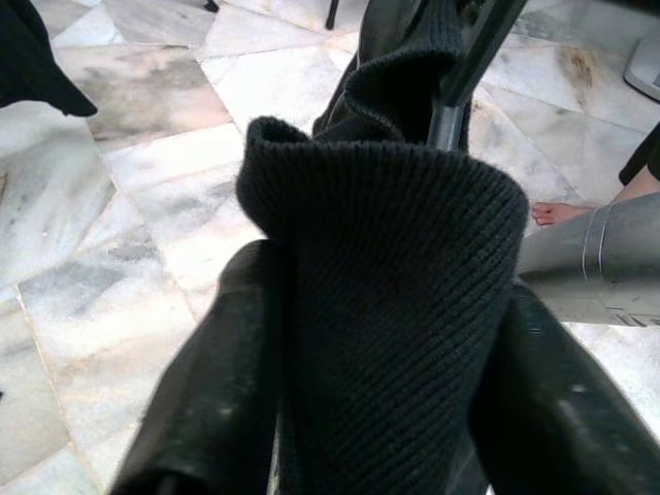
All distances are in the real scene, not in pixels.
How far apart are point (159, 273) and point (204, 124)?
397 millimetres

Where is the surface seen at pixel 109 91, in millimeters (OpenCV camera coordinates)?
(-568, -397, 1045)

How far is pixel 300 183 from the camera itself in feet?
0.218

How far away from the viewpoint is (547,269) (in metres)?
0.383

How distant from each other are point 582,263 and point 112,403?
0.788m

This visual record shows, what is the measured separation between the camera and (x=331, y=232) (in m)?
0.069

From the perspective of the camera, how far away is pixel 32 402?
0.749 metres

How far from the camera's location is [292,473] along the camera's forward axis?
0.237 feet

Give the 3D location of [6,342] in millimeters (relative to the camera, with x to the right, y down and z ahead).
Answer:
(-624, 180, 787)

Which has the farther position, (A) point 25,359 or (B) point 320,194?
(A) point 25,359

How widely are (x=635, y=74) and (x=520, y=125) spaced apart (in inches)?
17.11

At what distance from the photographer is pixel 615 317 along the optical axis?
0.345m

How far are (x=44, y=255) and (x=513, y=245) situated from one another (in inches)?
40.12

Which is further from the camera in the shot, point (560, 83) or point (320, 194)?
point (560, 83)

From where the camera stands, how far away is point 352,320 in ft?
0.219

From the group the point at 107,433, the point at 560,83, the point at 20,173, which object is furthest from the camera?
the point at 560,83

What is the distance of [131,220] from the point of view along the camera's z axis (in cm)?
90.8

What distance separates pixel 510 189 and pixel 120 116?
3.767 ft

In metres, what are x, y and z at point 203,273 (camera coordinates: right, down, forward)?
(-0.274, 0.054, 0.874)

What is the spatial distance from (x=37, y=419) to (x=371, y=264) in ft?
2.995

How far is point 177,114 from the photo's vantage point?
1.030 meters

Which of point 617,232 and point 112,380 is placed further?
point 112,380

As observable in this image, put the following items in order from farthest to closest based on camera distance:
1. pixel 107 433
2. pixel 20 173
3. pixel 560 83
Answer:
pixel 560 83 > pixel 20 173 > pixel 107 433
